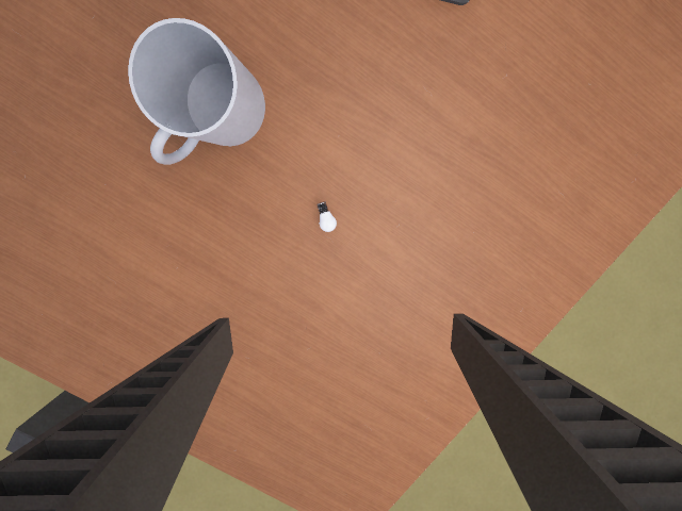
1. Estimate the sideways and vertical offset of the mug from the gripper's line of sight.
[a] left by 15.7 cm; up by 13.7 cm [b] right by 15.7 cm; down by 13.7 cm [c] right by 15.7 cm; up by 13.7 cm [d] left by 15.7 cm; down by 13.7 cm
[a] left by 15.7 cm; up by 13.7 cm
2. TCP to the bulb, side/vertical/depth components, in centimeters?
left by 1.5 cm; up by 0.1 cm; forward by 25.4 cm
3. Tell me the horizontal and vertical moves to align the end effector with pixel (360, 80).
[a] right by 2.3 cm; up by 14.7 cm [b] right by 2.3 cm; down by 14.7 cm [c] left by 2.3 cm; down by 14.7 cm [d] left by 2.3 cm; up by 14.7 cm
[a] right by 2.3 cm; up by 14.7 cm
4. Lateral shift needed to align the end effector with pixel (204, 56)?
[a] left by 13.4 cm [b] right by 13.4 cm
[a] left by 13.4 cm
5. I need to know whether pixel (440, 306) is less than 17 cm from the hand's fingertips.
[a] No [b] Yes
[a] No
